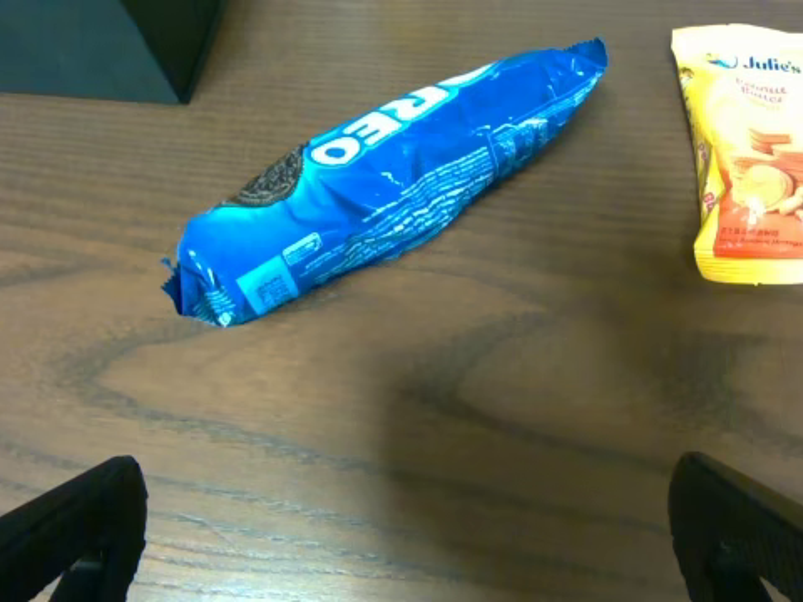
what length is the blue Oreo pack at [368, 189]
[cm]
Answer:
Approximately 17.2 cm
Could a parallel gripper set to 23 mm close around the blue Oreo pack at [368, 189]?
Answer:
No
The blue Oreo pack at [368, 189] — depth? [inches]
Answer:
Approximately 7.6 in
